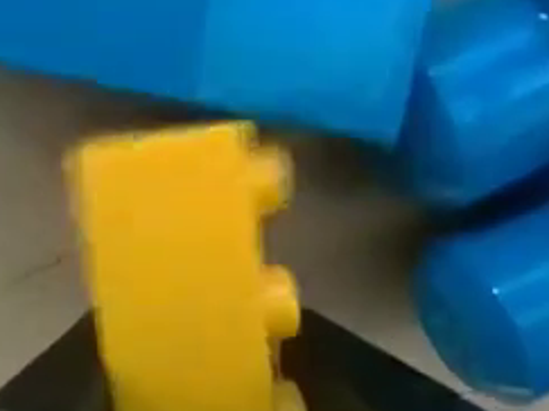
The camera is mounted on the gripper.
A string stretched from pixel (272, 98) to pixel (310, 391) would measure 3.8 centimetres.
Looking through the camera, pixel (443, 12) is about 9.4 centimetres away.
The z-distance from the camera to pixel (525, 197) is 10.7 centimetres.
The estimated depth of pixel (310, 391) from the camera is 9.4 centimetres.
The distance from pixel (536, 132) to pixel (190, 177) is 4.2 centimetres.
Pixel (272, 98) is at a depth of 8.0 centimetres.
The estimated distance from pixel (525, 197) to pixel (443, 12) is 2.9 centimetres.
